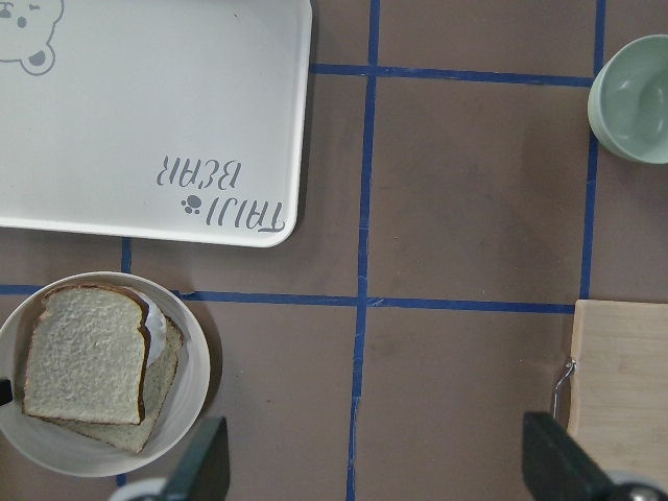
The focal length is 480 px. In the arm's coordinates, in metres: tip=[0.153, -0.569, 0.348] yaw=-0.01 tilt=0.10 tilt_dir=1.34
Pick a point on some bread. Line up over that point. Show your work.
Bread: at (91, 338)
Going straight down, the gripper lands at: (341, 308)
Offset right in the picture ≈ -0.241 m
Offset up in the picture ≈ -0.021 m
Picture right, in the arm's axes = (cos(yaw), sin(yaw)) = (cos(-0.01), sin(-0.01)) = (1.000, -0.010)
Picture up, in the arm's axes = (-sin(yaw), cos(yaw)) = (0.010, 1.000)
Move = offset right × picture right + offset up × picture up = -0.241 × (1.000, -0.010) + (-0.021) × (0.010, 1.000) = (-0.241, -0.019) m
New position = tip + move = (0.153, -0.569) + (-0.241, -0.019) = (-0.088, -0.588) m
Distance to move = √((-0.241)² + (-0.019)²) = 0.242 m
Lined up before the move (within 0.02 m)? 0.242 ≥ 0.02, so no
